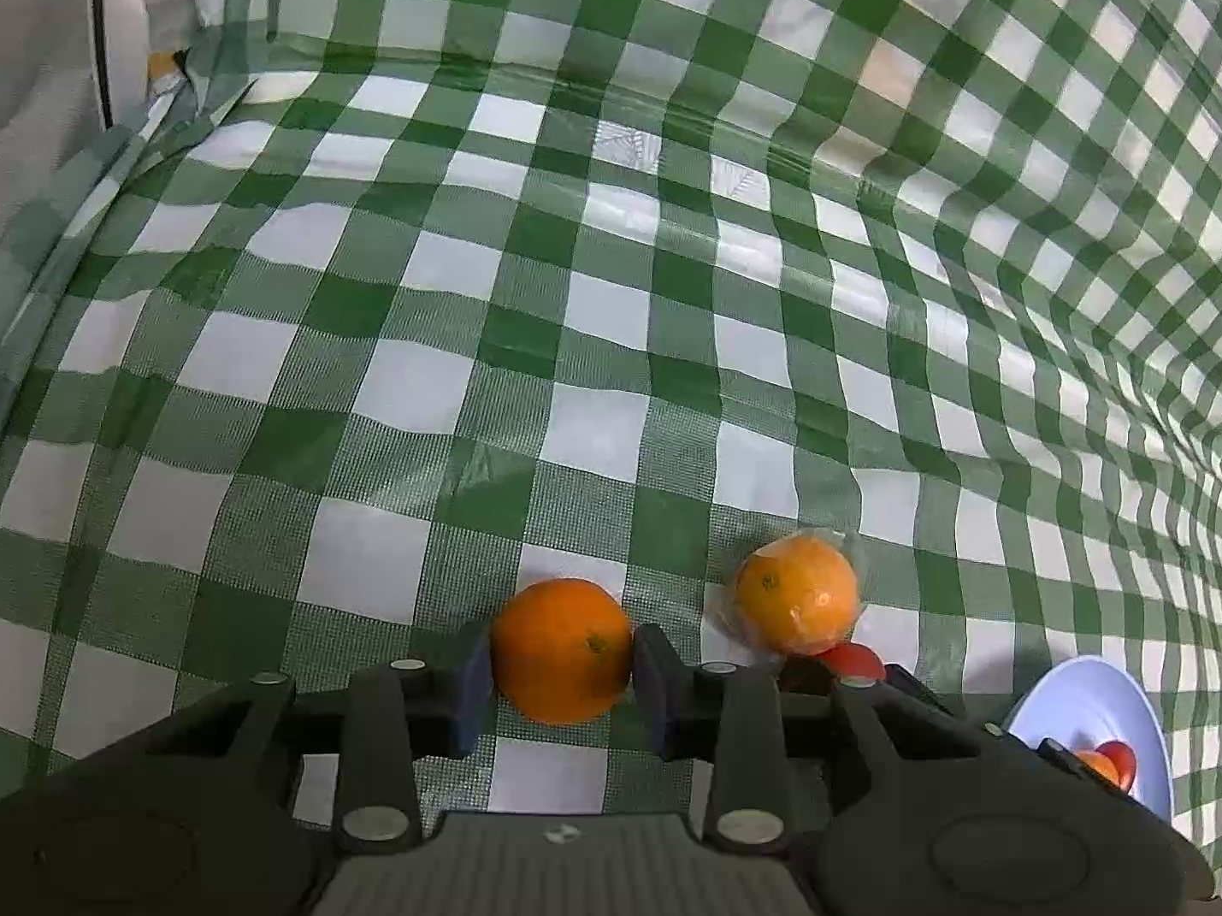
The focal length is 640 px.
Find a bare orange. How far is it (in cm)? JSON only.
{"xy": [563, 649], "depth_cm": 13.7}
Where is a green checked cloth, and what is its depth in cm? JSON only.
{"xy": [584, 324], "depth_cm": 22.9}
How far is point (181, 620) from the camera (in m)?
0.146
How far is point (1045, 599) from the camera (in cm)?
23.8
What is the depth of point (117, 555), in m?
0.145
